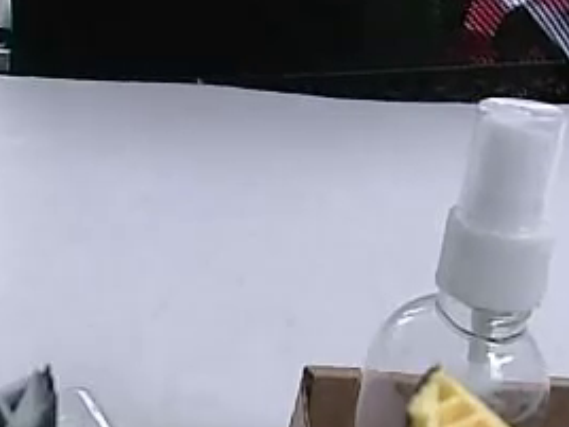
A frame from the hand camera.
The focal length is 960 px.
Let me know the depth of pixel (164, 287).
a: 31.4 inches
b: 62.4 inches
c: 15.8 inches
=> c
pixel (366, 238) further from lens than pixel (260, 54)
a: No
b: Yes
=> a
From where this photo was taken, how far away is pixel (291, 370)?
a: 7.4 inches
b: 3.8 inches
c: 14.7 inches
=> c
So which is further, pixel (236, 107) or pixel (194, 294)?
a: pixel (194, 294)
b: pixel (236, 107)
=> b
